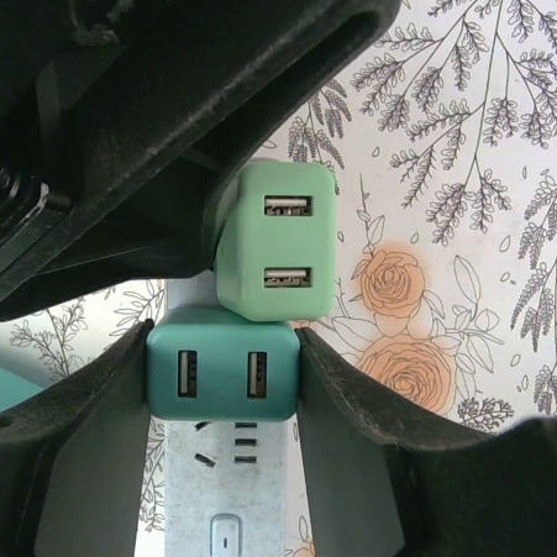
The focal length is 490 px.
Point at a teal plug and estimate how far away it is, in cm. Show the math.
Location: (222, 369)
Edge pixels: (147, 364), (298, 364)
Apparent size = 298 − 147 = 151 px
Physical size ≈ 3.8 cm
Depth = focal length × physical size / apparent size = 490 × 3.8 / 151 = 12.3 cm
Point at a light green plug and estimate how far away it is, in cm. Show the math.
Location: (274, 240)
Edge pixels: (274, 161), (274, 320)
Apparent size = 320 − 161 = 159 px
Physical size ≈ 4.0 cm
Depth = focal length × physical size / apparent size = 490 × 4.0 / 159 = 12.3 cm
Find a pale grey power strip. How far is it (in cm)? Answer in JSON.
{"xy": [225, 498], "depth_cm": 17.4}
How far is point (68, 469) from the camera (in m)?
0.068
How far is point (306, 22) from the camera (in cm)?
5.4
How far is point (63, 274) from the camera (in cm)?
12.1
